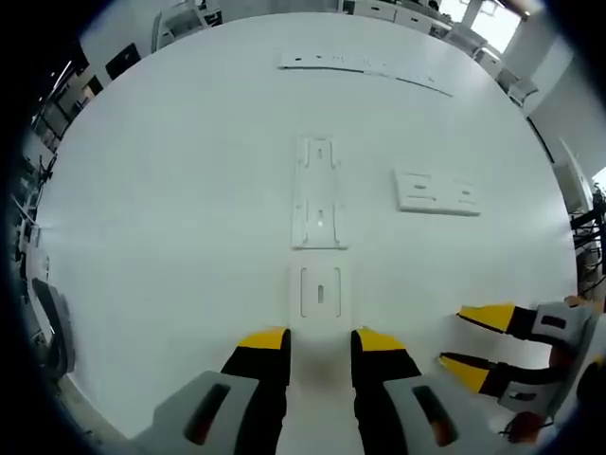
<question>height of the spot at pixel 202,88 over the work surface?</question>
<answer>It's 0.0 inches up.</answer>
